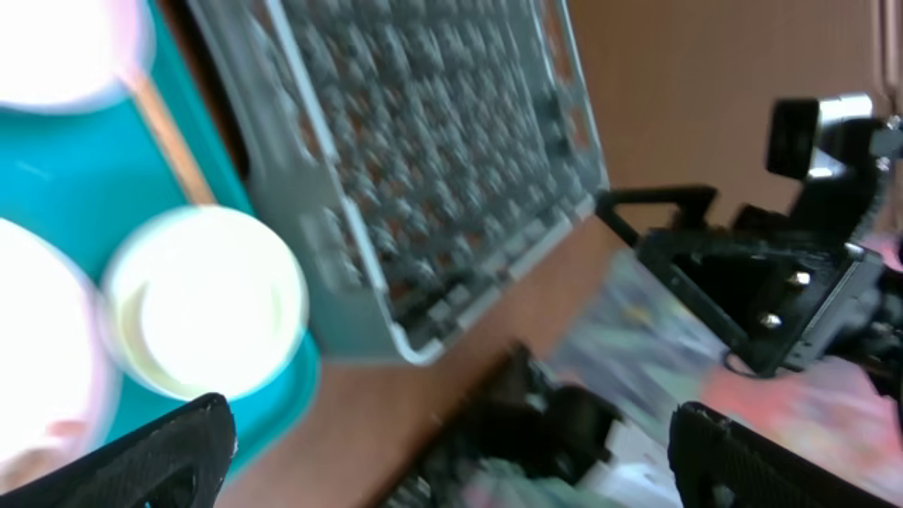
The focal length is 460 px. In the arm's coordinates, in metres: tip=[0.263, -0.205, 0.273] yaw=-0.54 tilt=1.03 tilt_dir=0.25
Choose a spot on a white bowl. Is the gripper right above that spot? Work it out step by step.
White bowl: at (205, 287)
Where the gripper would land: (101, 369)
Gap right in the image ≈ 0.040 m
Gap up in the image ≈ 0.050 m
Image right, in the arm's axes = (cos(yaw), sin(yaw)) = (cos(-0.54), sin(-0.54)) = (0.858, -0.514)
Image up, in the arm's axes = (-sin(yaw), cos(yaw)) = (0.514, 0.858)
Move = gap right × image right + gap up × image up = 0.040 × (0.858, -0.514) + 0.050 × (0.514, 0.858) = (0.060, 0.022) m
New position = tip + move = (0.263, -0.205) + (0.060, 0.022) = (0.323, -0.183) m
Length of the move = √(0.060² + 0.022²) = 0.064 m
Lined up (within 0.02 m)? 0.064 ≥ 0.02, so no
